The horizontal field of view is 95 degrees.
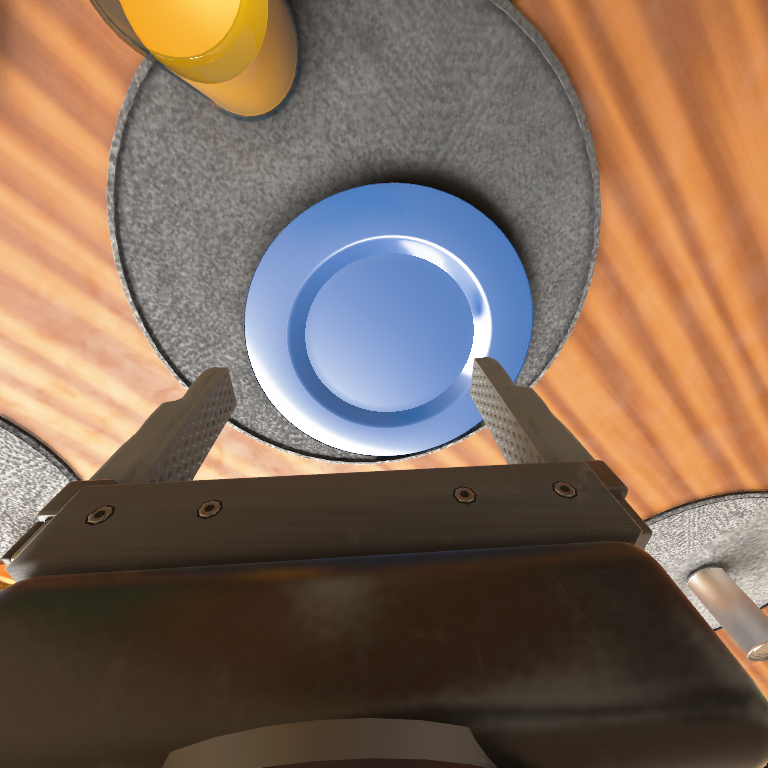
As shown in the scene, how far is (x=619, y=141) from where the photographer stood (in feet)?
1.032

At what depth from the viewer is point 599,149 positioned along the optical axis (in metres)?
0.317

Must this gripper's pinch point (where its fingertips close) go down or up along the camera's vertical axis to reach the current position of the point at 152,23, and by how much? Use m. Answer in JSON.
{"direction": "up", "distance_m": 0.198}

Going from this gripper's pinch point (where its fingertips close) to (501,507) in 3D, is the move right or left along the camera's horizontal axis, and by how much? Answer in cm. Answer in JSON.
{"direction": "right", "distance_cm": 3.7}

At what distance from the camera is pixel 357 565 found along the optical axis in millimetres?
57

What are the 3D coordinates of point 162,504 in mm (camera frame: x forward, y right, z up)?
(69, -44, -24)

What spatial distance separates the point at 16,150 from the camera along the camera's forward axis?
0.291m

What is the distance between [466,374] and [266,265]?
0.239m

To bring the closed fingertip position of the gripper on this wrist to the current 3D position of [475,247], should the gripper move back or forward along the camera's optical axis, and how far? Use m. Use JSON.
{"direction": "forward", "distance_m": 0.164}

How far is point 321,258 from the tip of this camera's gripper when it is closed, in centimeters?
20.3

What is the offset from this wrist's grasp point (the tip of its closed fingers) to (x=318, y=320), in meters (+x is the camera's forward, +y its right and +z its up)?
(0.200, -0.054, 0.065)

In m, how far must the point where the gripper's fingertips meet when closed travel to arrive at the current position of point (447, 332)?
0.237

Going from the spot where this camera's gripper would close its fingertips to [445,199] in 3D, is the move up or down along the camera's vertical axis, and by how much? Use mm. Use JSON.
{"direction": "up", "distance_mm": 160}

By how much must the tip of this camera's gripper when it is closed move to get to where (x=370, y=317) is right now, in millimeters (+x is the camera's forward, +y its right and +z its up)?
(202, 0, 68)

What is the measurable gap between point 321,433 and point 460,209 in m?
0.280

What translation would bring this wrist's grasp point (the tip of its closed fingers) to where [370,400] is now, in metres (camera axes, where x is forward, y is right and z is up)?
(0.252, -0.002, -0.021)

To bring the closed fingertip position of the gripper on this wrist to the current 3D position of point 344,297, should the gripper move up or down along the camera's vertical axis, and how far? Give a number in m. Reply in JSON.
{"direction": "up", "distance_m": 0.086}

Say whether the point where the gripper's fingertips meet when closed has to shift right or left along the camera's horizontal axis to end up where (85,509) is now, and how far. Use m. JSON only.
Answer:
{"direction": "left", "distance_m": 0.045}

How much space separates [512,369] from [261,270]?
28.2cm

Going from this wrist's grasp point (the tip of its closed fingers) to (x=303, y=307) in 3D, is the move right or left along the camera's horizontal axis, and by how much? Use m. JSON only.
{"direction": "left", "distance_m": 0.067}
